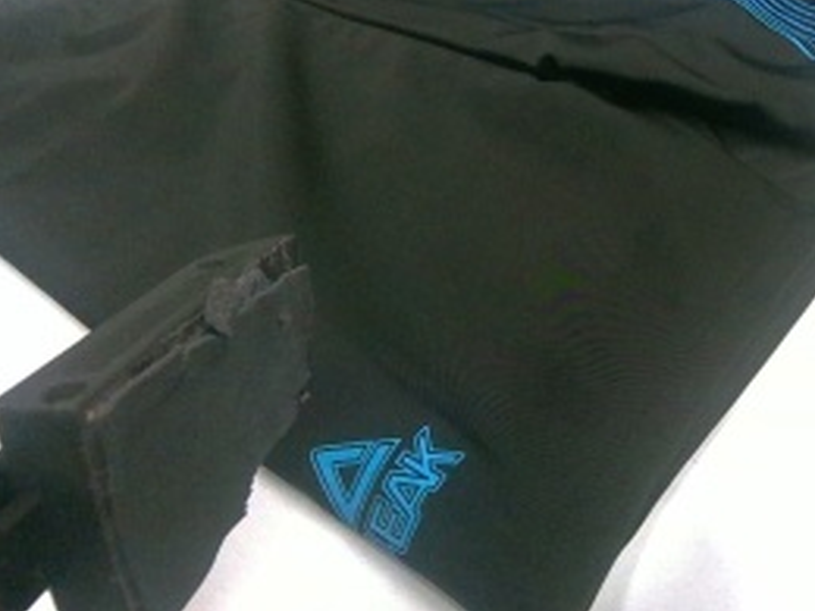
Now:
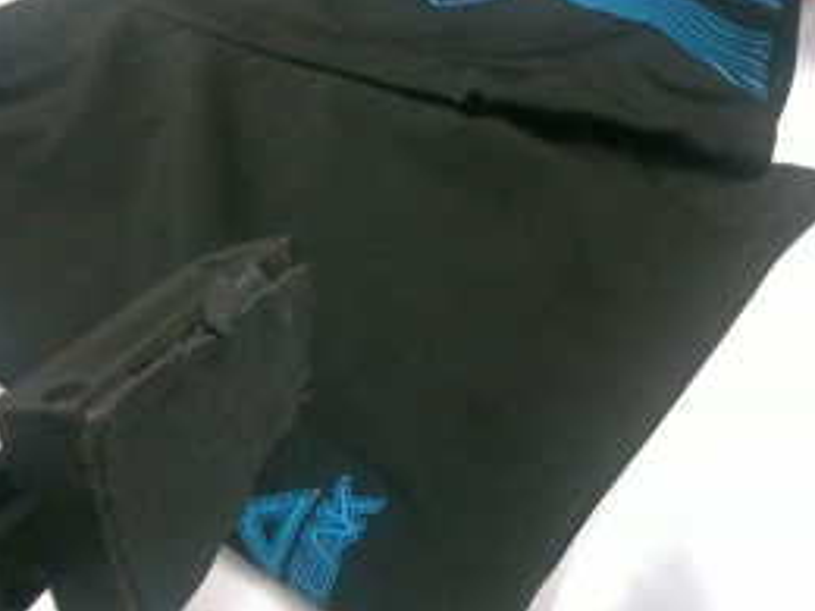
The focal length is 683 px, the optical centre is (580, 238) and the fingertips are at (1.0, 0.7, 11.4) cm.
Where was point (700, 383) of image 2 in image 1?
[780, 359]
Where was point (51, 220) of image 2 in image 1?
[129, 166]
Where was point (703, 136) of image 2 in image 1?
[781, 109]
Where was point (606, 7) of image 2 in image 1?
out of view
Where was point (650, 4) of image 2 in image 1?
out of view
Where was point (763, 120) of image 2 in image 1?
out of view
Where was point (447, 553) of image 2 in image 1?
[528, 509]
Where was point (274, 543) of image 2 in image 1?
[352, 491]
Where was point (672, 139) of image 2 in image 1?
[749, 111]
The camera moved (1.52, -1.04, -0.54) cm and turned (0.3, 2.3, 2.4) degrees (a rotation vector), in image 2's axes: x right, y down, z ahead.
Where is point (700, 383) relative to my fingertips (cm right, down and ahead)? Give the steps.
Match in image 1: (780, 359)
Lens distortion: small
Corrected for the turn = (780, 359) rotated by (-0.3, -2.3, -2.4) degrees = (756, 354)
Disparity in x = 756 - 700 = 56 px
Pixels from centre = 756 - 580 = 176 px
Depth = (focal length × move right - pixels from centre × move ahead) / disparity = (683 × 1.52 - 176 × (-0.54)) / 56 = (1038.16 - (-95.04)) / 56 = 1133.2 / 56 = 20.2 cm
Right of the camera = (x - centre x) × depth / focal length = (700 - 580) × 20.2 / 683 = 3.5 cm
Down from the camera = (y - centre y) × depth / focal length = (383 - 238) × 20.2 / 683 = 4.3 cm
Offset = (right, down, depth) - fingertips = (3.5, 4.3, 20.2) - (1.0, 0.7, 11.4) = (2.5, 3.6, 8.8) cm
Between the fingers? no
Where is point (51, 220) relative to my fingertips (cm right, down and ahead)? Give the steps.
Match in image 1: (129, 166)
Lens distortion: small
Corrected for the turn = (129, 166) rotated by (-0.3, -2.3, -2.4) degrees = (86, 188)
Disparity in x = 86 - 51 = 35 px
Pixels from centre = 86 - 580 = -494 px
Depth = (focal length × move right - pixels from centre × move ahead) / disparity = (683 × 1.52 - (-494) × (-0.54)) / 35 = (1038.16 - 266.76) / 35 = 771.4 / 35 = 22.0 cm
Right of the camera ≈ -17.2 cm
Down from the camera ≈ -0.6 cm
Offset = (right, down, depth) - fingertips = (-17.2, -0.6, 22.0) - (1.0, 0.7, 11.4) = (-18.2, -1.3, 10.6) cm
Between the fingers? no
